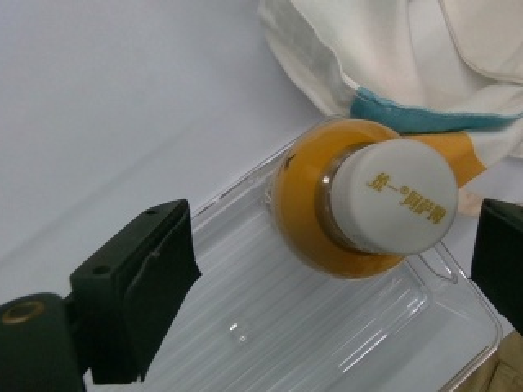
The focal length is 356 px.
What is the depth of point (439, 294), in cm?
27.1
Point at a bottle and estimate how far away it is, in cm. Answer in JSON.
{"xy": [303, 209], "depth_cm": 11.9}
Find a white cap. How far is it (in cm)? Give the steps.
Position in the image: (396, 203)
Edge pixels: (391, 139), (391, 253)
Span in pixels = 253 − 139 = 114 px
Physical span ≈ 2.9 cm
Distance from the camera = focal length × physical span ÷ span in pixels = 356 × 2.9 ÷ 114 = 9.1 cm
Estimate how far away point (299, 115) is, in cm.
25.8
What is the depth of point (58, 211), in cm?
23.6
